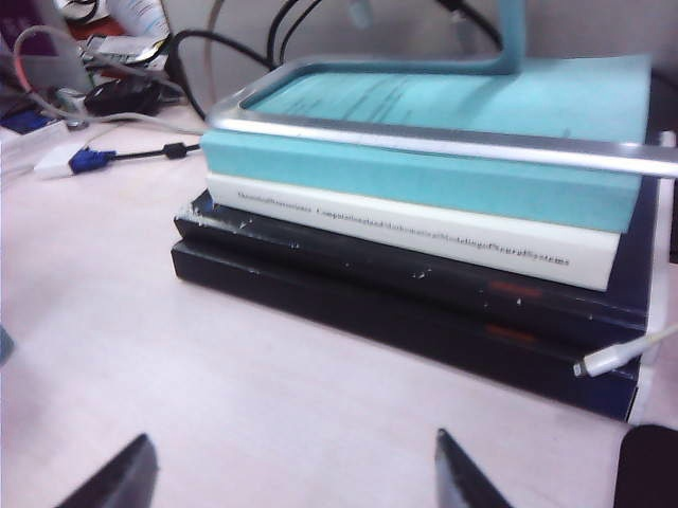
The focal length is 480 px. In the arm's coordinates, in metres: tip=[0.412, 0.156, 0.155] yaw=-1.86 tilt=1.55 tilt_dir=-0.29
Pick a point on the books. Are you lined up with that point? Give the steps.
Books: at (445, 201)
Where the gripper would land if it went straight down: below the image
Offset right in the image ≈ 0.055 m
Offset up in the image ≈ 0.169 m
Image right, in the arm's axes = (cos(yaw), sin(yaw)) = (cos(-1.86), sin(-1.86)) = (-0.285, -0.958)
Image up, in the arm's axes = (-sin(yaw), cos(yaw)) = (0.958, -0.285)
Move = offset right × image right + offset up × image up = 0.055 × (-0.285, -0.958) + 0.169 × (0.958, -0.285) = (0.146, -0.101) m
Goal = tip + move = (0.412, 0.156) + (0.146, -0.101) = (0.558, 0.055) m
Length of the move = √(0.146² + (-0.101)²) = 0.178 m
Lined up (within 0.02 m)? 0.178 ≥ 0.02, so no
